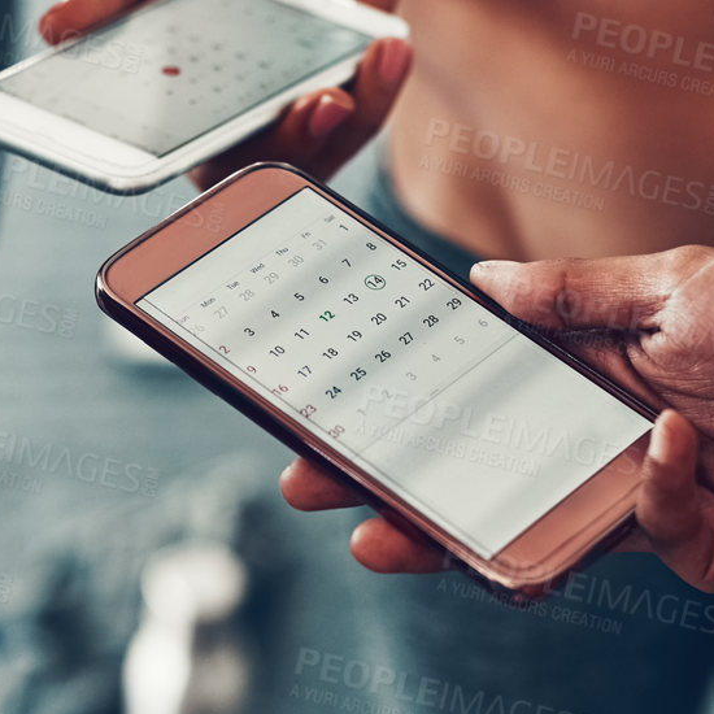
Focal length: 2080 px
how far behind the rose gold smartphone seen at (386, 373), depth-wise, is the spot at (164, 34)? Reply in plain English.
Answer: Along the optical axis, the spot at (164, 34) is offset behind the rose gold smartphone seen at (386, 373) by 3.5 in.
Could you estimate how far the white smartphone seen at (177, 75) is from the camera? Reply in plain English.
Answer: The white smartphone seen at (177, 75) lies at roughly 26.0 in from the camera.
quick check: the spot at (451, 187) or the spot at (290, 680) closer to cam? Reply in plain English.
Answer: In this photo, of the spot at (451, 187) and the spot at (290, 680), the one closer to the camera is the spot at (451, 187).
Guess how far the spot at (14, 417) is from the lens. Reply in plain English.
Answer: The camera sees the spot at (14, 417) at a depth of 50.0 in.
